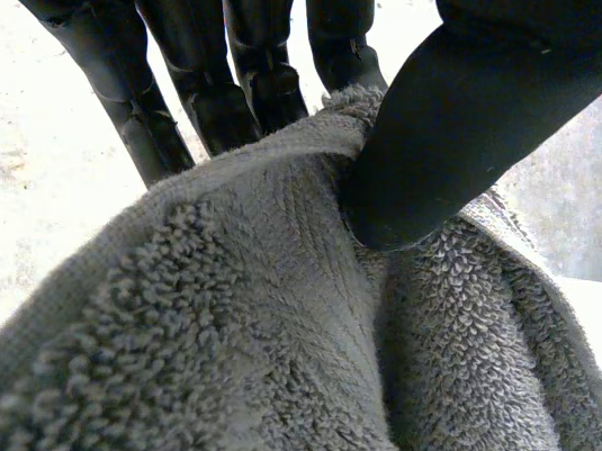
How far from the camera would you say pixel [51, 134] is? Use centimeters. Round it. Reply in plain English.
Roughly 61 centimetres.
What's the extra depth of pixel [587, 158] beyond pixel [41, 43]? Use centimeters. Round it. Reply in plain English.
Pixel [587, 158] sits 48 centimetres further back.
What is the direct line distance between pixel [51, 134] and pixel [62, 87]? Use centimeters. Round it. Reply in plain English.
Close to 7 centimetres.
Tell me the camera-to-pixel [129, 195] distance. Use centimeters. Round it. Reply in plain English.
The depth is 65 centimetres.
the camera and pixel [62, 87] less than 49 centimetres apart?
no
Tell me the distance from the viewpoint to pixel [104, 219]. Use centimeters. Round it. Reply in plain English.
About 63 centimetres.
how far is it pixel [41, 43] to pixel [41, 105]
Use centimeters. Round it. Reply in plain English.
About 8 centimetres.
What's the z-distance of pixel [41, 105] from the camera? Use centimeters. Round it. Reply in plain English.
About 61 centimetres.
